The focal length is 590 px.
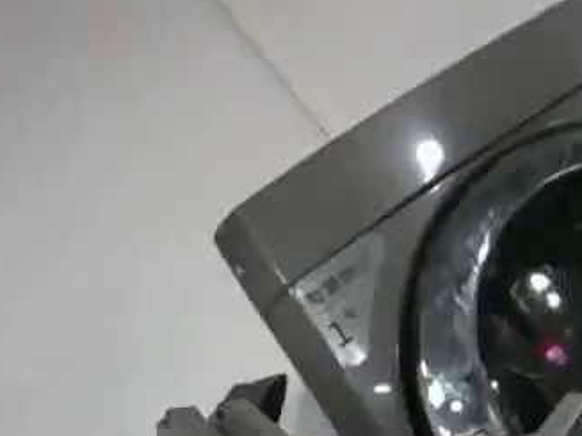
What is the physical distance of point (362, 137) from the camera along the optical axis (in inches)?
30.56

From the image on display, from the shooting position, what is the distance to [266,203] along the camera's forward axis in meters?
0.764

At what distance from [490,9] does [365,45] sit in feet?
1.389

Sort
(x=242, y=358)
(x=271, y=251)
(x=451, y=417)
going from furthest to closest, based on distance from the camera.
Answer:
1. (x=242, y=358)
2. (x=271, y=251)
3. (x=451, y=417)

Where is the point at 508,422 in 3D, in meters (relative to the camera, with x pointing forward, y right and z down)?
(0.571, 0.224, 0.211)

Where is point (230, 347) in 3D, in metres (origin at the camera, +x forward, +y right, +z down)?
(1.516, -0.148, 0.331)

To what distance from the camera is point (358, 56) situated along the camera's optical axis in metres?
1.869

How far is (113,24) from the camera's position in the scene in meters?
2.094

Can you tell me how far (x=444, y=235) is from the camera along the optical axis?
69.1 centimetres

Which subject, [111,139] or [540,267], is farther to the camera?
[111,139]

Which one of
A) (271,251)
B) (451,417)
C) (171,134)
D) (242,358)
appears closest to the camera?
(451,417)

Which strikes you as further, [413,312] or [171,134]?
[171,134]

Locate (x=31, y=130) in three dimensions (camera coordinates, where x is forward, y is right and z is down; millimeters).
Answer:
(1945, -783, -263)

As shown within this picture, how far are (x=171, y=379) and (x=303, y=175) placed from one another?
92.6 centimetres

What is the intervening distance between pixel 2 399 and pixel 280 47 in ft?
4.179

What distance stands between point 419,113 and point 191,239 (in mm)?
1022

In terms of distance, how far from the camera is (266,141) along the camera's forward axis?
178.5 centimetres

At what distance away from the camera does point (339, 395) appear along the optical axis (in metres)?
0.650

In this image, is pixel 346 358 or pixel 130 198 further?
pixel 130 198

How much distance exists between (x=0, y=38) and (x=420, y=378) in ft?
6.635

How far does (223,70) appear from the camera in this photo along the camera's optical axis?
1.932 meters

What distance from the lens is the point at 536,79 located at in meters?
0.783

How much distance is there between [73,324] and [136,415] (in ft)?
1.018
